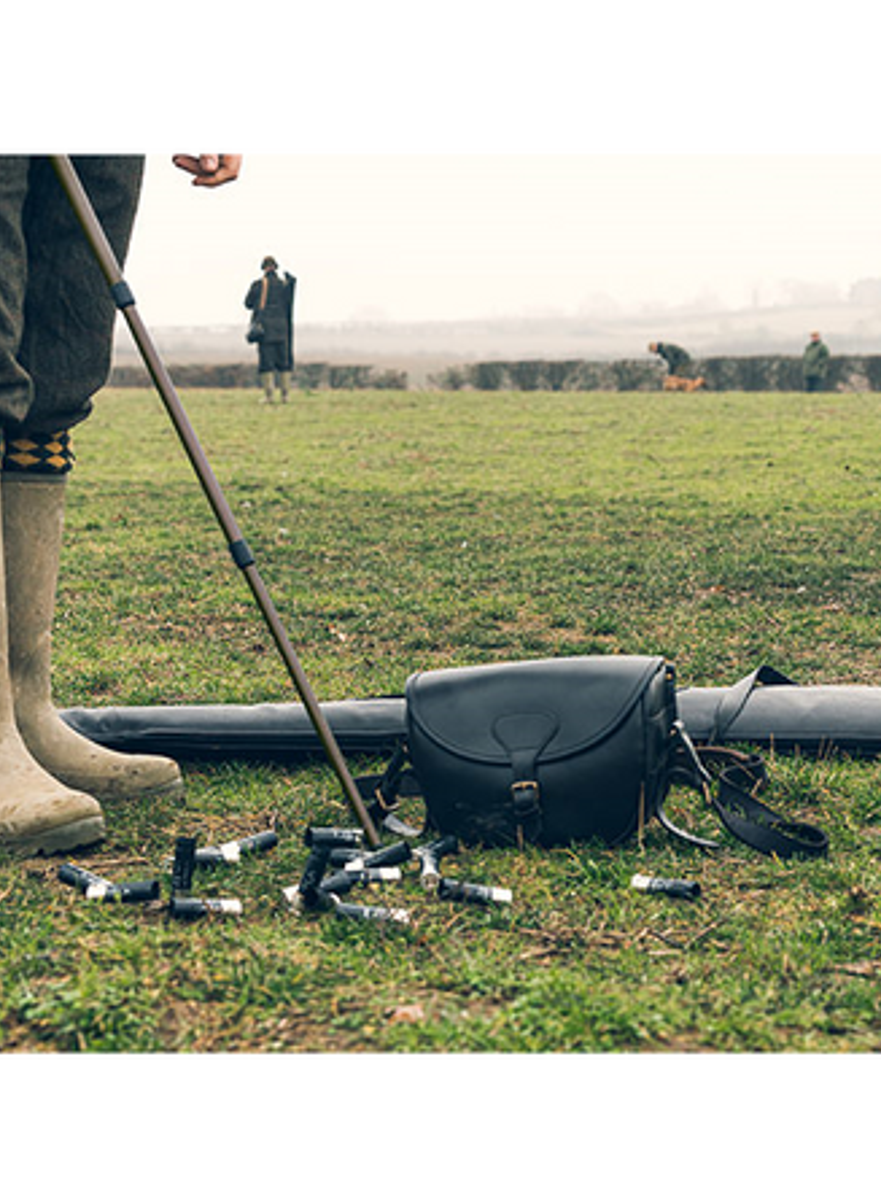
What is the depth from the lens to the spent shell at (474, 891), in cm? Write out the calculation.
Edge pixels: (437, 887), (512, 899)
True span across the view ≈ 16.2 cm
Apparent span = √((512 − 437)² + (899 − 887)²) = 76 px
Focal length ≈ 1410 px
Distance from the camera = focal length × true span / apparent span = 1410 × 16.2 / 76 = 300.6 cm
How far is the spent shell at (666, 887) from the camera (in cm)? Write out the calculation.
Edge pixels: (630, 883), (701, 891)
True span across the view ≈ 15.3 cm
Apparent span = √((701 − 630)² + (891 − 883)²) = 71 px
Distance from the camera = focal length × true span / apparent span = 1410 × 15.3 / 71 = 303.8 cm
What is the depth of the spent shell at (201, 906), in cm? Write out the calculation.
Edge pixels: (168, 907), (243, 907)
True span across the view ≈ 15.5 cm
Apparent span = 243 − 168 = 75 px
Distance from the camera = focal length × true span / apparent span = 1410 × 15.5 / 75 = 291.4 cm
